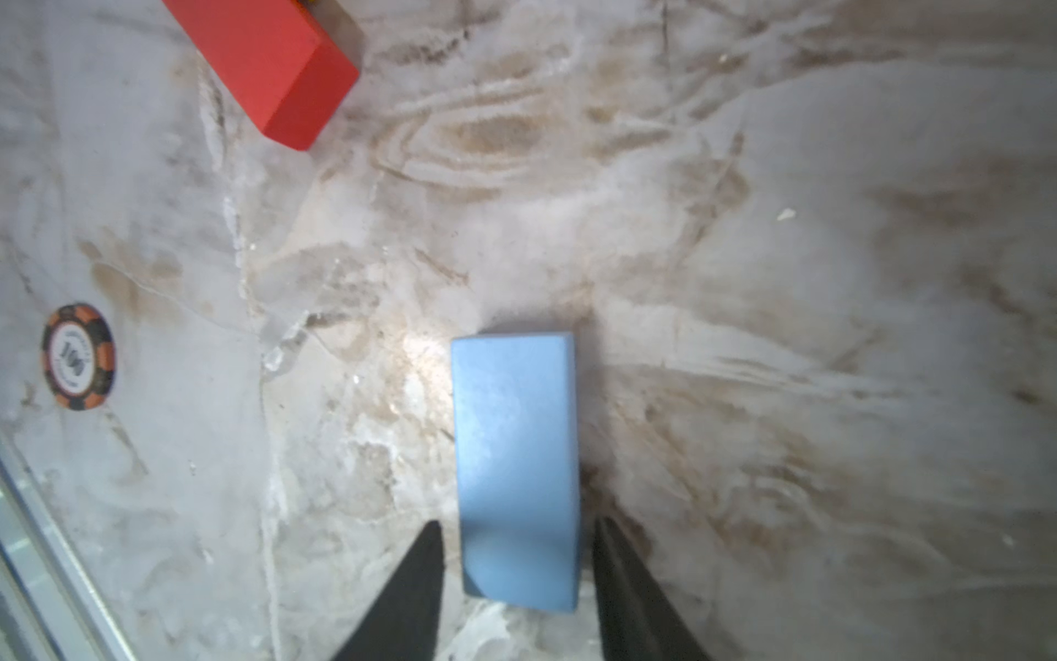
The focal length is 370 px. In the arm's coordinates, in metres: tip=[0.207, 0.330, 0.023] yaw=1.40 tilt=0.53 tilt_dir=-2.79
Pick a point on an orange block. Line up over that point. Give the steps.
Orange block: at (269, 51)
Spot straight below the gripper: (523, 540)
Offset right in the image ≈ -0.067 m
Offset up in the image ≈ 0.119 m
Image right, in the arm's axes = (cos(yaw), sin(yaw)) = (cos(1.40), sin(1.40)) = (0.170, 0.985)
Image up, in the arm's axes = (-sin(yaw), cos(yaw)) = (-0.985, 0.170)
Move = offset right × image right + offset up × image up = -0.067 × (0.170, 0.985) + 0.119 × (-0.985, 0.170) = (-0.129, -0.046) m
New position = tip + move = (0.207, 0.330) + (-0.129, -0.046) = (0.078, 0.284) m
Distance to move = √((-0.129)² + (-0.046)²) = 0.137 m
Lined up before the move (within 0.02 m)? 0.137 ≥ 0.02, so no
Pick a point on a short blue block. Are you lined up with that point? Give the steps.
Short blue block: at (512, 373)
Spot straight below the gripper: (523, 540)
Offset right in the image ≈ 0.000 m
Offset up in the image ≈ 0.042 m
Image right, in the arm's axes = (cos(yaw), sin(yaw)) = (cos(1.40), sin(1.40)) = (0.170, 0.985)
Image up, in the arm's axes = (-sin(yaw), cos(yaw)) = (-0.985, 0.170)
Move = offset right × image right + offset up × image up = 0.000 × (0.170, 0.985) + 0.042 × (-0.985, 0.170) = (-0.041, 0.007) m
New position = tip + move = (0.207, 0.330) + (-0.041, 0.007) = (0.166, 0.337) m
Distance to move = √((-0.041)² + 0.007²) = 0.042 m
Lined up (within 0.02 m)? 0.042 ≥ 0.02, so no
